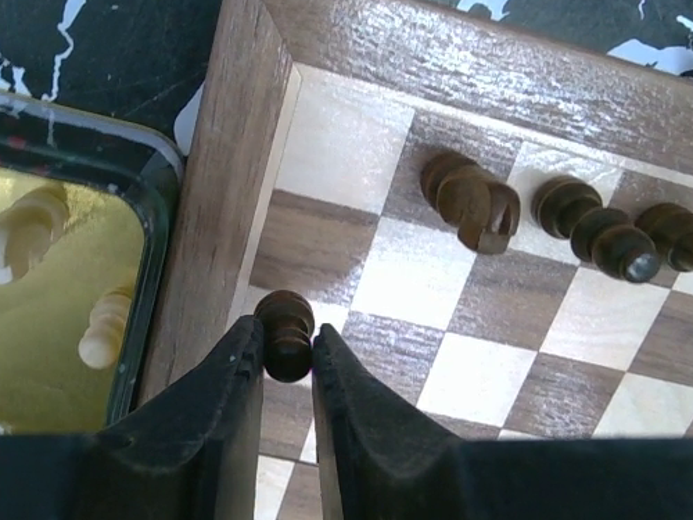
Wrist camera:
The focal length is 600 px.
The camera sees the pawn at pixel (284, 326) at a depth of 5.7 inches.
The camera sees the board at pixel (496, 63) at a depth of 6.1 inches.
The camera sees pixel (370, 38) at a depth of 5.9 inches.
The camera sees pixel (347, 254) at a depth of 6.8 inches.
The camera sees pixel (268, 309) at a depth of 6.0 inches.
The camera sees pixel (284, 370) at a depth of 5.4 inches.
